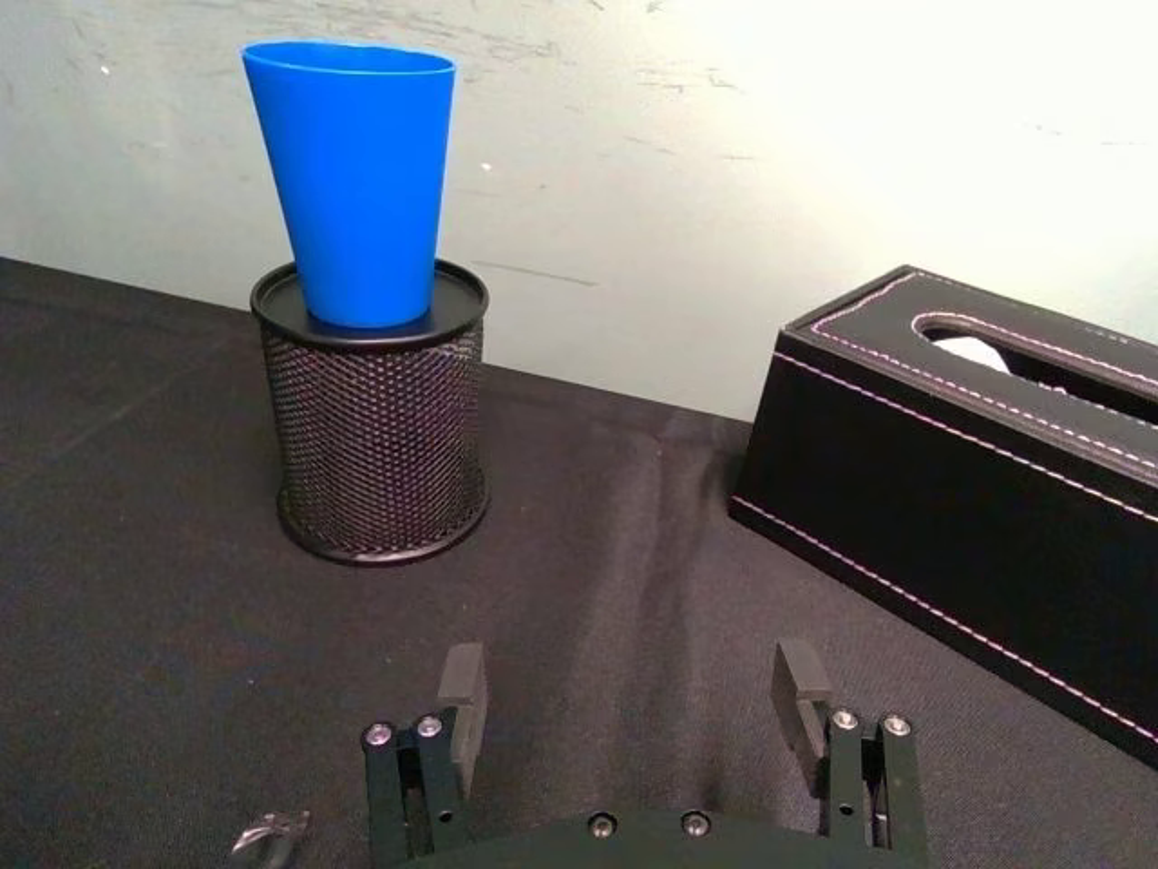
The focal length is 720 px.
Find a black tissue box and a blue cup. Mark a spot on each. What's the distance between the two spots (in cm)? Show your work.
Black tissue box: pixel (974, 496), depth ≈ 24.2 cm
Blue cup: pixel (355, 116), depth ≈ 19.8 cm
Difference in the image plane ≈ 22.6 cm
Depth difference = 24.2 − 19.8 = 4.4 cm
Straight-line distance = √(difference in the image plane² + depth difference²) = √(22.6² + 4.4²) = 23.0 cm
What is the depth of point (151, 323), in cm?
42.4
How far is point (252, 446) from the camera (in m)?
0.335
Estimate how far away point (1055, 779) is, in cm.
22.8
